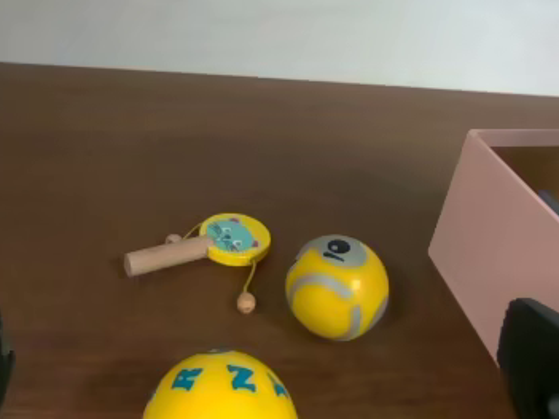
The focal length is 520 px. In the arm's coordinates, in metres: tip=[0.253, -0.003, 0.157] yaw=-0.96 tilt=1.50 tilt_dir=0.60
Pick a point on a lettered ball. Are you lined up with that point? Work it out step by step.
Lettered ball: at (338, 281)
Going straight down, the gripper lands: below the image
Gap right in the image: about 0.053 m
Gap up in the image: about 0.135 m
Image right, in the arm's axes = (cos(yaw), sin(yaw)) = (cos(-0.96), sin(-0.96)) = (0.574, -0.819)
Image up, in the arm's axes = (-sin(yaw), cos(yaw)) = (0.819, 0.574)
Move = gap right * image right + gap up * image up = 0.053 * (0.574, -0.819) + 0.135 * (0.819, 0.574) = (0.141, 0.034) m
Goal = tip + move = (0.253, -0.003) + (0.141, 0.034) = (0.394, 0.031) m
Distance to move = sqrt(0.141^2 + 0.034^2) = 0.145 m
Lined up (within 0.02 m)? 0.145 >= 0.02, so no
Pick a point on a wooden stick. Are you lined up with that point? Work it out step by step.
Wooden stick: at (160, 257)
Going straight down, the gripper lands: below the image
Gap right in the image: about -0.049 m
Gap up in the image: about 0.183 m
Image right, in the arm's axes = (cos(yaw), sin(yaw)) = (cos(-0.96), sin(-0.96)) = (0.574, -0.819)
Image up, in the arm's axes = (-sin(yaw), cos(yaw)) = (0.819, 0.574)
Move = gap right * image right + gap up * image up = -0.049 * (0.574, -0.819) + 0.183 * (0.819, 0.574) = (0.122, 0.145) m
Goal = tip + move = (0.253, -0.003) + (0.122, 0.145) = (0.375, 0.142) m
Distance to move = sqrt(0.122^2 + 0.145^2) = 0.189 m
Lined up (within 0.02 m)? 0.189 >= 0.02, so no
